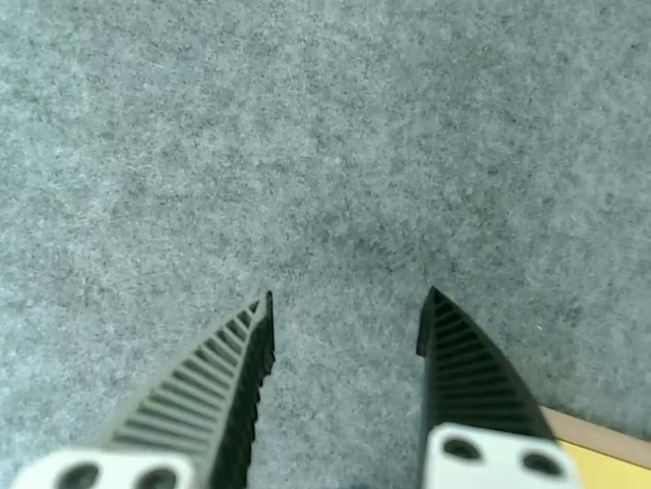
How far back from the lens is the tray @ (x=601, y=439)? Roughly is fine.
Approx. 18 cm.
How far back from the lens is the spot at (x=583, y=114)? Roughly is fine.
Approx. 20 cm.
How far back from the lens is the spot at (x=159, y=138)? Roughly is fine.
Approx. 18 cm.
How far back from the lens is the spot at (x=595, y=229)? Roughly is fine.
Approx. 20 cm.
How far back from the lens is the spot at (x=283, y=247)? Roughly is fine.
Approx. 18 cm.
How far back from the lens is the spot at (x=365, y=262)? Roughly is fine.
Approx. 19 cm.
